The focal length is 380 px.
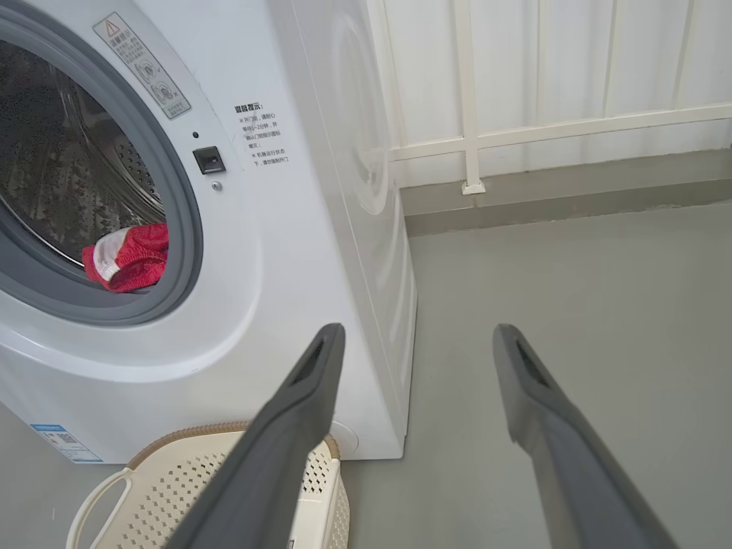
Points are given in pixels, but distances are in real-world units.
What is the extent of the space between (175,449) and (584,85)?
1244 millimetres

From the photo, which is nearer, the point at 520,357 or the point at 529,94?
the point at 520,357

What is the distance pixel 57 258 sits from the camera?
52.3 centimetres

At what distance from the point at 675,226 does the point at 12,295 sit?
1.278 metres

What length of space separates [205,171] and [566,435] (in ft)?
1.163

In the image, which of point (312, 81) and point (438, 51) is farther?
point (438, 51)

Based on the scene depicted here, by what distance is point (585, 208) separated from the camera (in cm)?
99.5

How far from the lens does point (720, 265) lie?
713 millimetres

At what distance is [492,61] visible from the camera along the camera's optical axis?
98.5 cm

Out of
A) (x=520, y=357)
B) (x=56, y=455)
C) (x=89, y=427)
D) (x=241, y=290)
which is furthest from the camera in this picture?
(x=56, y=455)

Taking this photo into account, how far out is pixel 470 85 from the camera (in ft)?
3.233

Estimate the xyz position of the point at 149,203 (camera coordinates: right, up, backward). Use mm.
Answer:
(-414, 135, -752)

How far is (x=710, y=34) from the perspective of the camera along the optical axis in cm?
84.9

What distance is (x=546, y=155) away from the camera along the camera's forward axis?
3.769ft

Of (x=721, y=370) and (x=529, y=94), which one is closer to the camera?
(x=721, y=370)

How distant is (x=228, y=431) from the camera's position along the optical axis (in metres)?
0.512

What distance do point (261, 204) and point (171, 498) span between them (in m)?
0.449

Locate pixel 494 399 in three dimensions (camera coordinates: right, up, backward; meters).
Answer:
(0.212, -0.209, -0.599)

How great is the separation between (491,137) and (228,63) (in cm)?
93.8

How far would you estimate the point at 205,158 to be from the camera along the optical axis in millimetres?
340

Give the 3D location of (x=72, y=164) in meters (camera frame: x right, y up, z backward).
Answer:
(-0.490, 0.184, -0.655)

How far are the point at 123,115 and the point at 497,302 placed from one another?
2.310 ft

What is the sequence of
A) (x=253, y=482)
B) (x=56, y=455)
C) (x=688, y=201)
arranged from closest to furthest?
1. (x=253, y=482)
2. (x=56, y=455)
3. (x=688, y=201)
